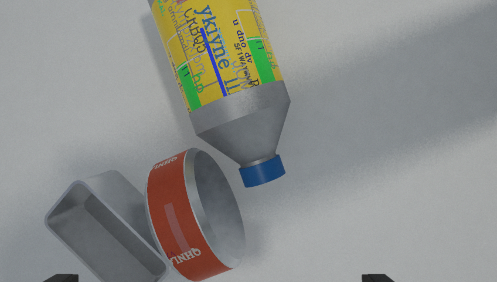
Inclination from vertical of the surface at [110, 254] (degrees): 0
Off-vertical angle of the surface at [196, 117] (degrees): 43
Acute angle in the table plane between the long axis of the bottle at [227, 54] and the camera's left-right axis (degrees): 70
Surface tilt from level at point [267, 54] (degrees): 62
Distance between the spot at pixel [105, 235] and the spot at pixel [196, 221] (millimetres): 133
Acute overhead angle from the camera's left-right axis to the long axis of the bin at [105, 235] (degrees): 42
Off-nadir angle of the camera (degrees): 9
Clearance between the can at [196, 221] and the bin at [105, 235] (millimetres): 17
